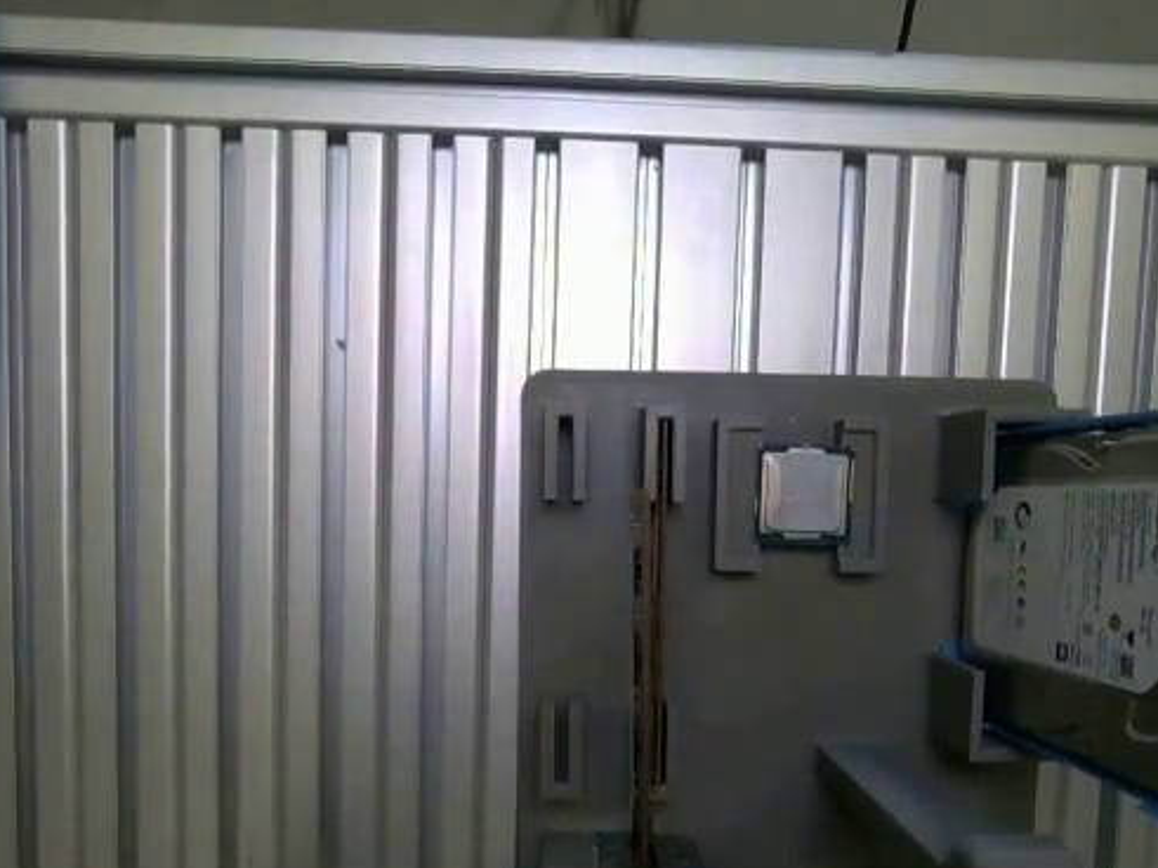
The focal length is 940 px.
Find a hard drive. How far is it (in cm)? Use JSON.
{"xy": [1142, 628], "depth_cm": 25.5}
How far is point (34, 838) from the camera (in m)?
0.36
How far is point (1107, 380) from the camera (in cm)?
36.0
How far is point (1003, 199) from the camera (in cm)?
35.5
